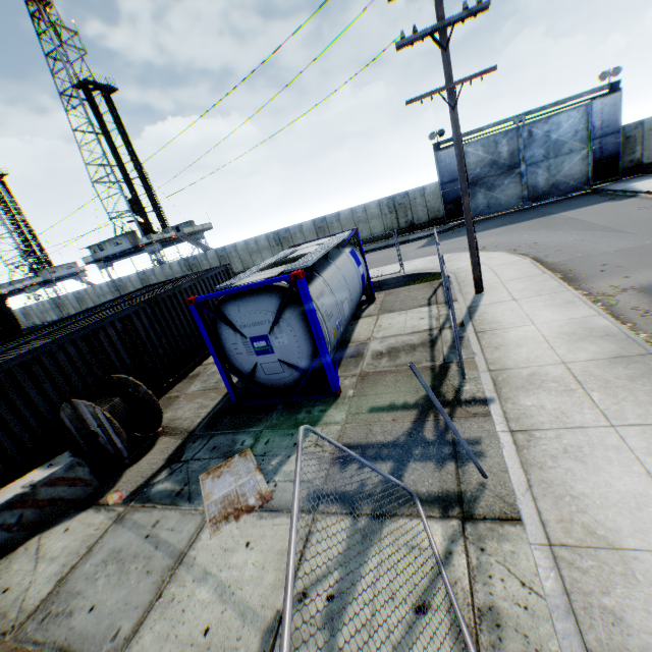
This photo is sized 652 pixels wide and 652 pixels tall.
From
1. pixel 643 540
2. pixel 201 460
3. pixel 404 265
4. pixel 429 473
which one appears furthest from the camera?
pixel 404 265

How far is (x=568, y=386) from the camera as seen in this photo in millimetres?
5742

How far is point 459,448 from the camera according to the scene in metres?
5.17

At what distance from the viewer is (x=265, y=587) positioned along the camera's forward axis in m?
4.05

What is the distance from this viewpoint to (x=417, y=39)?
866cm

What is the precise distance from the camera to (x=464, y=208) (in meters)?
10.0

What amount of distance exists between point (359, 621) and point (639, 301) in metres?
9.44

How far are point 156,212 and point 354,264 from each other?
45.5 m

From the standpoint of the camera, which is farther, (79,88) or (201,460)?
(79,88)

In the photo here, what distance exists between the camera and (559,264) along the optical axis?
11820 mm

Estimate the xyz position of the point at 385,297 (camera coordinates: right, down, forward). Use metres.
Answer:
(2.45, -1.15, 13.41)

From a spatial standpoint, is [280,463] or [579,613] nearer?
[579,613]

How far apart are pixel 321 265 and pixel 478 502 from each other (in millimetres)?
6627

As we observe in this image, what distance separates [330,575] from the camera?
3.97 m

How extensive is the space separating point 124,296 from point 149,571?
13.7 m

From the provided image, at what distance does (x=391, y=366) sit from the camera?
8164mm

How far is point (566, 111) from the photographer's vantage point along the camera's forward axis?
22188 mm

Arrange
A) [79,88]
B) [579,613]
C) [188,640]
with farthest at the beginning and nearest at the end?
[79,88] → [188,640] → [579,613]

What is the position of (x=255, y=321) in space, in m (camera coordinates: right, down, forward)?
(-1.60, -0.10, 7.37)

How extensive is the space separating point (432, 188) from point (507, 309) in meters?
20.2

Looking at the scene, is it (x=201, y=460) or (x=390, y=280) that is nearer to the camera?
(x=201, y=460)

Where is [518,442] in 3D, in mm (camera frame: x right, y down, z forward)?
(2922, 1775, 4961)

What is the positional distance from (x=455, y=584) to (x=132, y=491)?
6104mm
